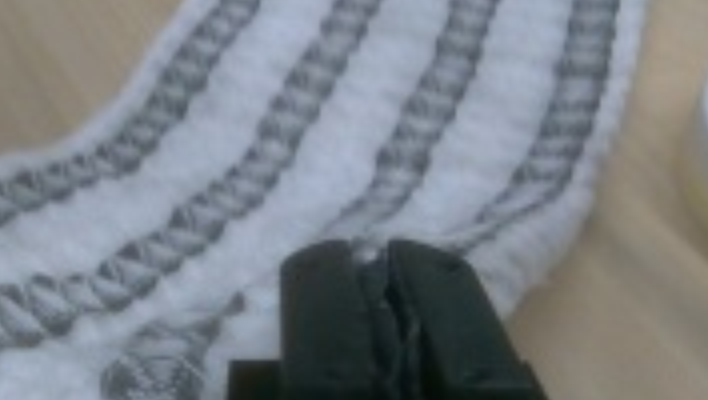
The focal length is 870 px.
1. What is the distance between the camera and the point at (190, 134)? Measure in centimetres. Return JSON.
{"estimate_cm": 23.9}
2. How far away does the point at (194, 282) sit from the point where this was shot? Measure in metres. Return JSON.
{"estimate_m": 0.193}
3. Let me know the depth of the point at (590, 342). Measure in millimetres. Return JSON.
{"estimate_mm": 201}
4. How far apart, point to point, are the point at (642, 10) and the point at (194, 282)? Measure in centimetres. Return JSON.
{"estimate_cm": 16.8}
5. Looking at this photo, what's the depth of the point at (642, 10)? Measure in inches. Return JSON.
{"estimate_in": 10.9}
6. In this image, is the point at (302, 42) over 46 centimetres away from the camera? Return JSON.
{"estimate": false}
